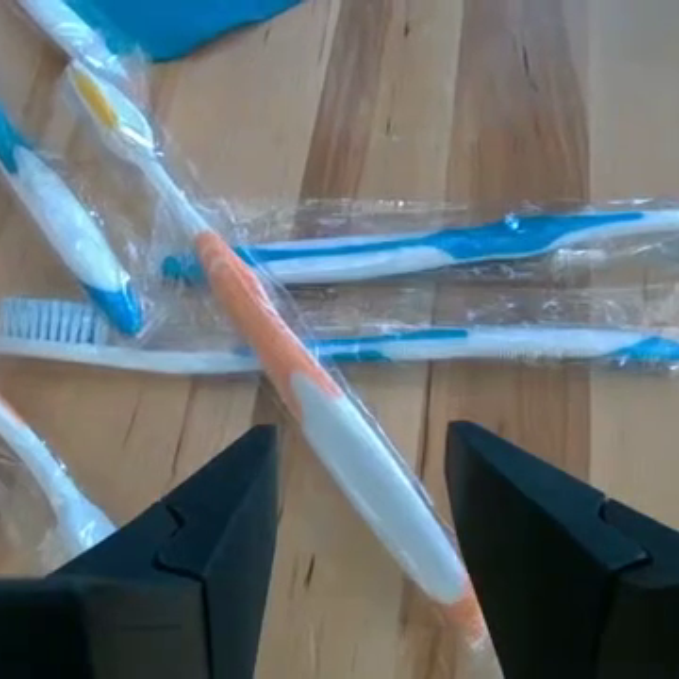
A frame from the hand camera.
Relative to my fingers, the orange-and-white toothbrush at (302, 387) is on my left.
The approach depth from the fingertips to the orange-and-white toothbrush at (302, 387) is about 1.5 in.
